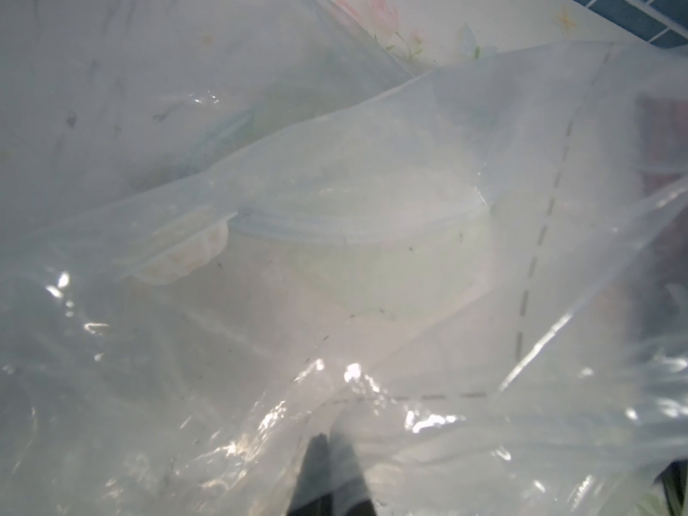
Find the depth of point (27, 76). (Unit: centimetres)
About 14.2 centimetres.
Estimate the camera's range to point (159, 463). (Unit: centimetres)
About 13.8 centimetres.
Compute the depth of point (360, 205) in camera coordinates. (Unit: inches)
About 7.6 inches.
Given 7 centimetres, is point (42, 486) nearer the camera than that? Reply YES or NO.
NO.
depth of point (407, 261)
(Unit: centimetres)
About 19.7 centimetres.
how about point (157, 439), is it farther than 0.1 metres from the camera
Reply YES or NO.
YES.
